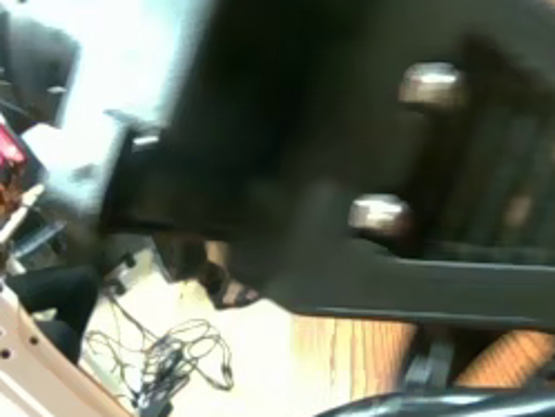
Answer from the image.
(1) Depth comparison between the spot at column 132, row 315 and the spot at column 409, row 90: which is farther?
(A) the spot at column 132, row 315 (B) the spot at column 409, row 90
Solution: (A) the spot at column 132, row 315
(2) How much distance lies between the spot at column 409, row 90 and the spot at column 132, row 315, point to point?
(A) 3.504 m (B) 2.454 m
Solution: (A) 3.504 m
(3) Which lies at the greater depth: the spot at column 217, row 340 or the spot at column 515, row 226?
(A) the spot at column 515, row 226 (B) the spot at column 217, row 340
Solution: (B) the spot at column 217, row 340
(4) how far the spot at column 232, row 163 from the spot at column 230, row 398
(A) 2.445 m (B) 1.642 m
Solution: (A) 2.445 m
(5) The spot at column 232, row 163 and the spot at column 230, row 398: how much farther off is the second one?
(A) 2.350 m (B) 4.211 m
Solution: (A) 2.350 m
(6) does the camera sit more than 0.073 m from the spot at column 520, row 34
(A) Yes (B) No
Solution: (A) Yes
